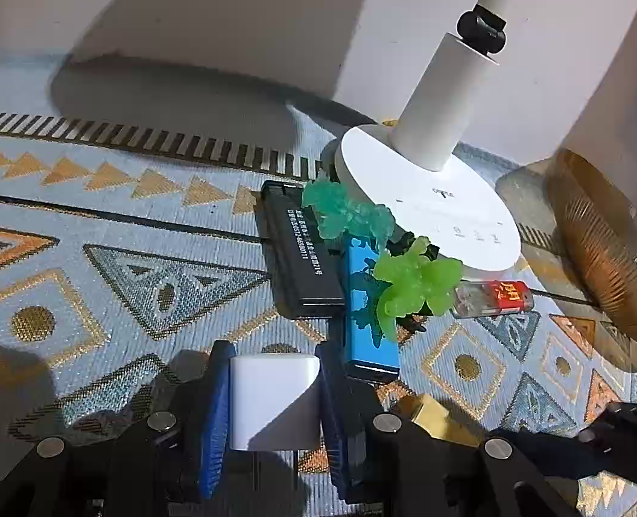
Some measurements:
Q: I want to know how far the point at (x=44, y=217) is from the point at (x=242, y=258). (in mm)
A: 99
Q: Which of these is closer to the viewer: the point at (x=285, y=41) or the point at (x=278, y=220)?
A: point at (x=278, y=220)
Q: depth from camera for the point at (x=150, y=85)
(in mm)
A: 246
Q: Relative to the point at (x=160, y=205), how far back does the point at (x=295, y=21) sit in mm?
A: 79
